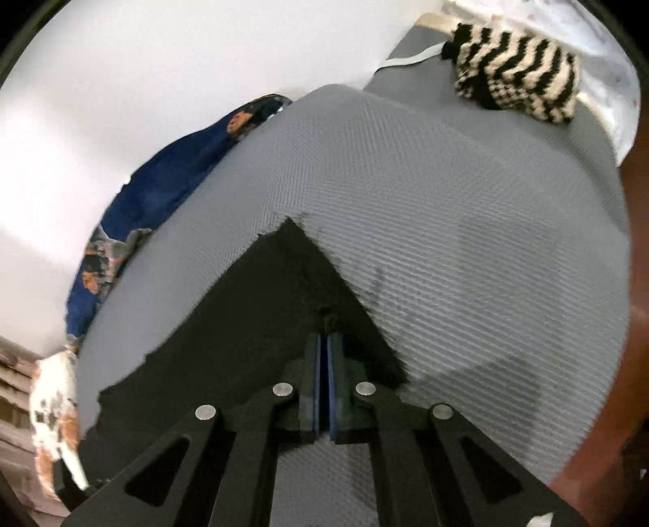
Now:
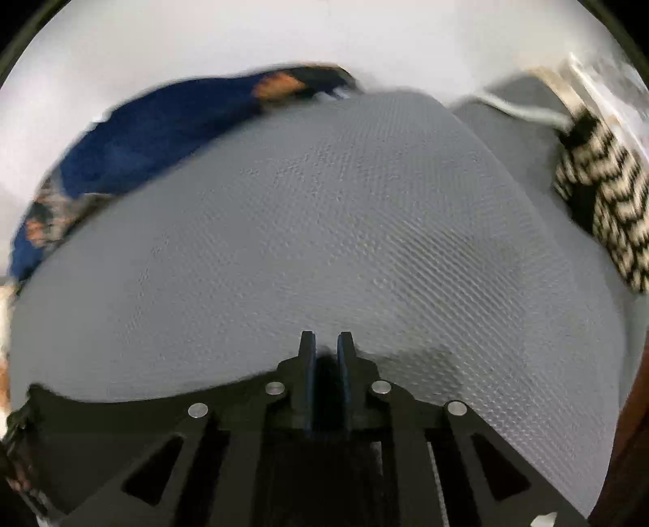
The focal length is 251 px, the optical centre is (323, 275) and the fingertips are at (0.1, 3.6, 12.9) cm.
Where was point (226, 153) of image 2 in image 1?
[223, 171]
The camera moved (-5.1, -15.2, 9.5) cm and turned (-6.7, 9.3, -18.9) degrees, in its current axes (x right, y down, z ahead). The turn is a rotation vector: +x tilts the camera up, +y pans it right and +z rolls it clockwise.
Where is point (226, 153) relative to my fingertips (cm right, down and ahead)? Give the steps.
Match in image 1: (223, 171)
Lens distortion: too large to triangulate
Estimated depth ≈ 25.5 cm
Right of the camera ≈ -11.5 cm
Down from the camera ≈ -14.5 cm
From the fingertips = (right, down, depth) - fingertips = (-11.5, -14.5, 25.5) - (0.1, 3.6, 12.9) = (-11.6, -18.1, 12.6) cm
Between the fingers? no
